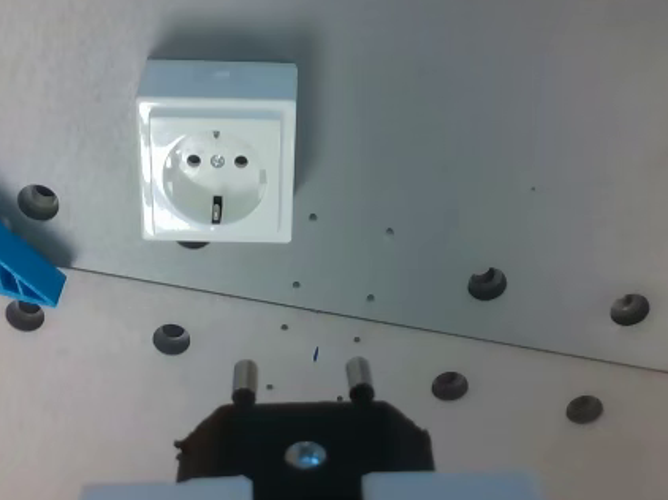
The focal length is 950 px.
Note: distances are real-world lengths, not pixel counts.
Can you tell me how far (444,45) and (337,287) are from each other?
12.2 cm

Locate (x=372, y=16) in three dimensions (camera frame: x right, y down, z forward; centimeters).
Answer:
(1.5, -9.2, 37.7)

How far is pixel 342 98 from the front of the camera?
39.4 centimetres

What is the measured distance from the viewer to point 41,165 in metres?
0.405

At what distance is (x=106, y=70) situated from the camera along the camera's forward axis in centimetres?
38.4

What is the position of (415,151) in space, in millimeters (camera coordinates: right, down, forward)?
(35, -42, 408)

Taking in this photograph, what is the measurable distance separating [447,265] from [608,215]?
0.239 ft

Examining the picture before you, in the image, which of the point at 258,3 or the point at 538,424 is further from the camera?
the point at 538,424

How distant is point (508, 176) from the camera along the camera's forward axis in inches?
16.38

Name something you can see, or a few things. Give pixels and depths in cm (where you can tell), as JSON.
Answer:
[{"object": "black plug", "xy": [304, 442]}, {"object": "white socket", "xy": [217, 157], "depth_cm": 36.7}, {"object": "matte grey plate", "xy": [486, 59], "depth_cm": 38.9}]

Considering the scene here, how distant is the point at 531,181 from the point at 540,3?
77mm

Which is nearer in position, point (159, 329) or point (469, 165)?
point (469, 165)

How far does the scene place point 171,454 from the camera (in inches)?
19.19

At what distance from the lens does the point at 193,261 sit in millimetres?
432

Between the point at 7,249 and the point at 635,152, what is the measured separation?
269mm

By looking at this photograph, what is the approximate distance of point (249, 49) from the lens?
0.381 m

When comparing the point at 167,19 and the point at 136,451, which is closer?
the point at 167,19

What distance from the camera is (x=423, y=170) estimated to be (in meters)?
0.413
